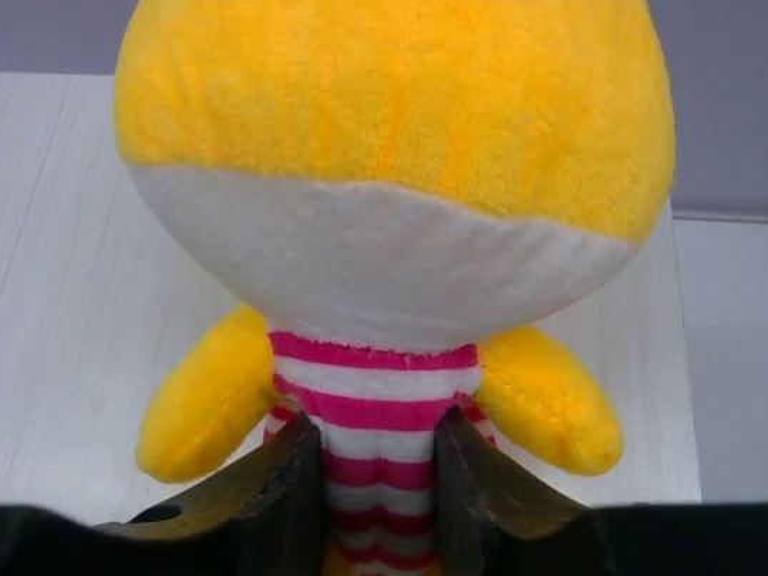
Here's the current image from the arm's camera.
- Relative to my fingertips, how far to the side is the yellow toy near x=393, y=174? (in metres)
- right 0.004 m
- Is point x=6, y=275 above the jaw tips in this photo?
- yes
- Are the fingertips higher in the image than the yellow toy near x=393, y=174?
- no
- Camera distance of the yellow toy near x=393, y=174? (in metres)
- 0.085 m
